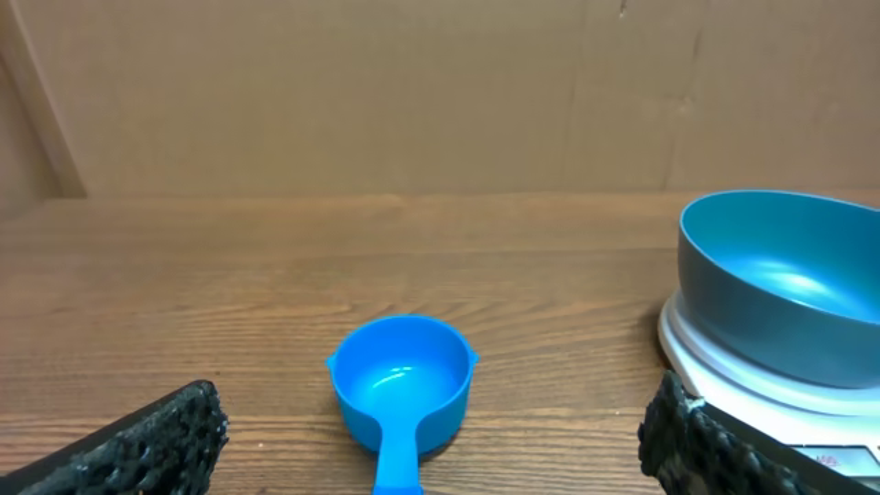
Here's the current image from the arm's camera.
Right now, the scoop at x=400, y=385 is 226mm from the gripper tips.
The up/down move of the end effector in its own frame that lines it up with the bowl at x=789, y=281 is 103mm down.
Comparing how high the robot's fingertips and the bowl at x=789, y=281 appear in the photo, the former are lower.
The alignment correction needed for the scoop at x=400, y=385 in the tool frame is 28mm left and 150mm down.
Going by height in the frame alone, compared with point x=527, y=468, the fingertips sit higher.
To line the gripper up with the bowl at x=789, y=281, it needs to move 274mm right.
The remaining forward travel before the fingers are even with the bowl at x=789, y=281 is 231mm.
